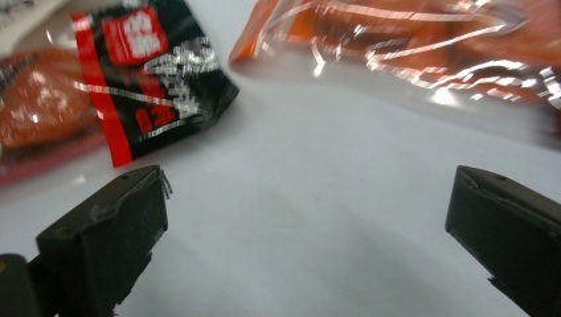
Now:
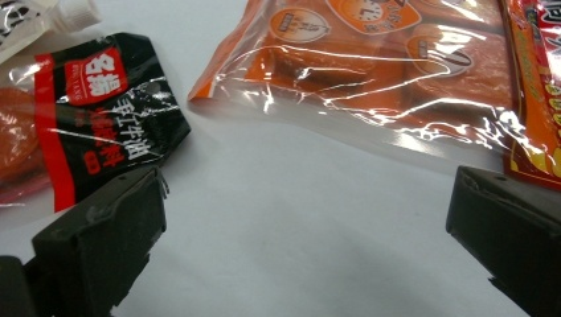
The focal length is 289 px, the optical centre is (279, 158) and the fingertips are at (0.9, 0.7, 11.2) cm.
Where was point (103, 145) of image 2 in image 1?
[153, 104]
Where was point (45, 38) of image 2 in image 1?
out of view
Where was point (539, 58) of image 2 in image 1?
out of view
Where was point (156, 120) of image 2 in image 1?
[200, 80]
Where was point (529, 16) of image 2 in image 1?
out of view
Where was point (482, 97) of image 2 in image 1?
[534, 55]
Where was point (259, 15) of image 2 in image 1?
out of view
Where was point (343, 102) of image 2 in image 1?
[388, 62]
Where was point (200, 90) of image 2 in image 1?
[243, 50]
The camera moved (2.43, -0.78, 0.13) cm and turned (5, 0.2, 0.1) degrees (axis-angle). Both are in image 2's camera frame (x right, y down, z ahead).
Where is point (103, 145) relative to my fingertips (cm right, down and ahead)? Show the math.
In image 1: (153, 104)
Lens distortion: small
Corrected for the turn = (153, 104) rotated by (-5, -0.2, -0.1) degrees = (153, 130)
Shift in x = 153 − 103 = 50 px
Pixels from centre = 153 − 279 = -126 px
Depth = (focal length × move right − pixels from centre × move ahead) / shift = (289 × 2.43 − (-126) × 0.13) / 50 = (702.27 − (-16.38)) / 50 = 718.65 / 50 = 14.4 cm
Right of the camera = (x − centre x) × depth / focal length = (103 − 279) × 14.4 / 289 = -8.8 cm
Down from the camera = (y − centre y) × depth / focal length = (145 − 158) × 14.4 / 289 = -0.6 cm
Offset = (right, down, depth) − fingertips = (-8.8, -0.6, 14.4) − (0.9, 0.7, 11.2) = (-9.7, -1.3, 3.2) cm
Would the fingertips close on that exact spot? no
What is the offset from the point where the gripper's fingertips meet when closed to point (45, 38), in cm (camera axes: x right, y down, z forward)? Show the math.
In image 1: out of view, so can't triangulate
Depth ≈ 18.4 cm
Right of the camera ≈ -15.1 cm
Down from the camera ≈ -7.7 cm
Offset = (right, down, depth) − fingertips = (-15.1, -7.7, 18.4) − (0.9, 0.7, 11.2) = (-16.0, -8.4, 7.2) cm
Would the fingertips close on that exact spot? no
